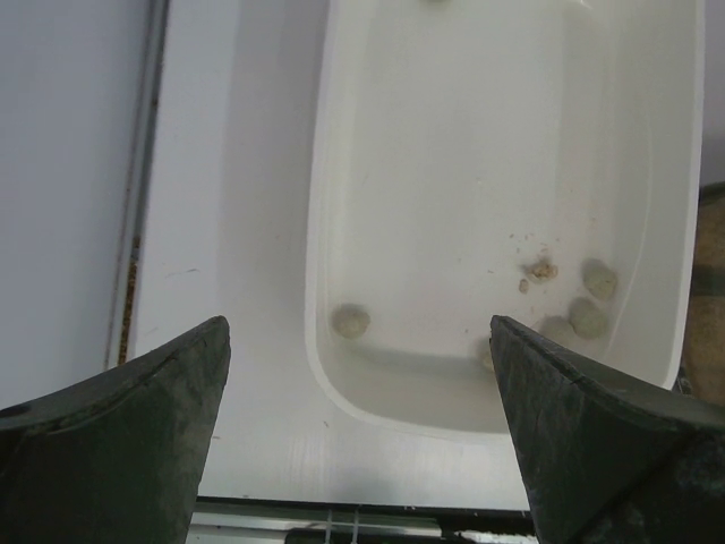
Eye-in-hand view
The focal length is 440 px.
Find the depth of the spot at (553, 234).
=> Looks like 456 mm.
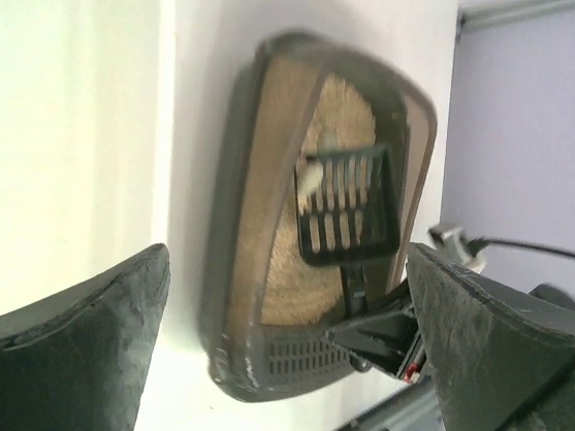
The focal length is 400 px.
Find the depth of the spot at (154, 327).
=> Looks like 135 mm.
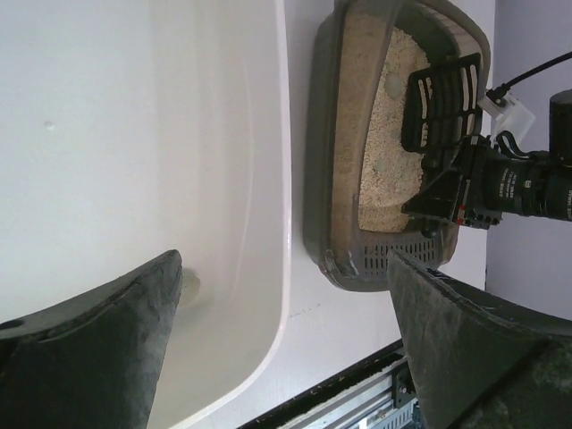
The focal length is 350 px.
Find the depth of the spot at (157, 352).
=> Looks like 122 mm.
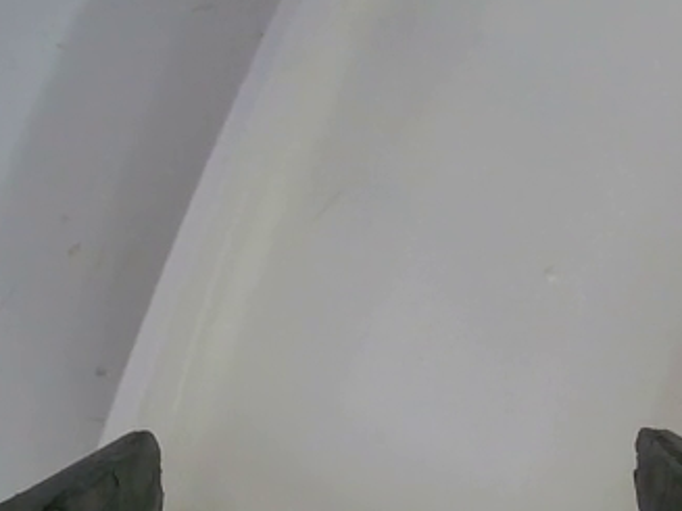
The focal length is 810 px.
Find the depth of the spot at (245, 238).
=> Looks like 389 mm.
